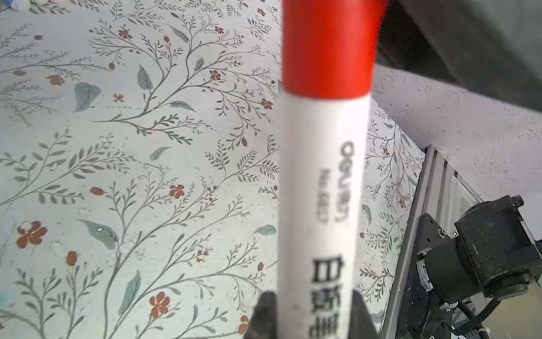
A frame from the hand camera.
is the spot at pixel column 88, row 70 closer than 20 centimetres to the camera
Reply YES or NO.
NO
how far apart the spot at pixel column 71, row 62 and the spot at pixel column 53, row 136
Roughly 8.1 centimetres
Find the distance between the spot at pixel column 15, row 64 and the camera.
Roughly 30.6 centimetres
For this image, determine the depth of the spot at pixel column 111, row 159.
Roughly 31.1 centimetres
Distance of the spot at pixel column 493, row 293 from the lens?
Roughly 35.9 centimetres
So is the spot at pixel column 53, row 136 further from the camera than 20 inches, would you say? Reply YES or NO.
NO
